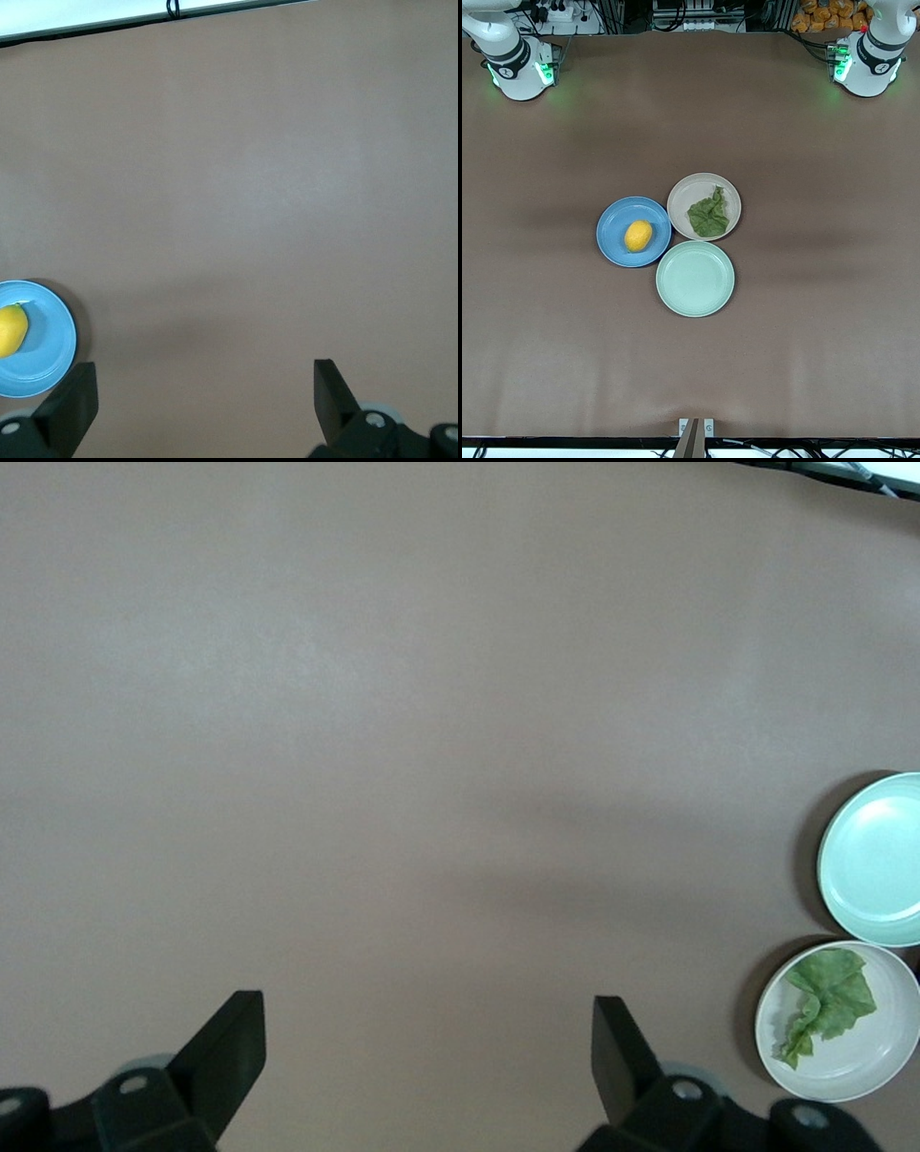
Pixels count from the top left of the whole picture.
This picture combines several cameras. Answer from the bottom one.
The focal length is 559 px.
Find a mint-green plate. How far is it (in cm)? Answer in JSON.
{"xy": [875, 865], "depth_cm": 62.2}
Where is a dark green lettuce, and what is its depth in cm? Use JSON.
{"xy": [825, 996], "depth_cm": 63.9}
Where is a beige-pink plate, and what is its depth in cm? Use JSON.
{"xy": [862, 1065], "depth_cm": 65.2}
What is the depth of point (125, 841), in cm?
58.4
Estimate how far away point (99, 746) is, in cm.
56.9
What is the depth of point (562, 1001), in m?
0.64
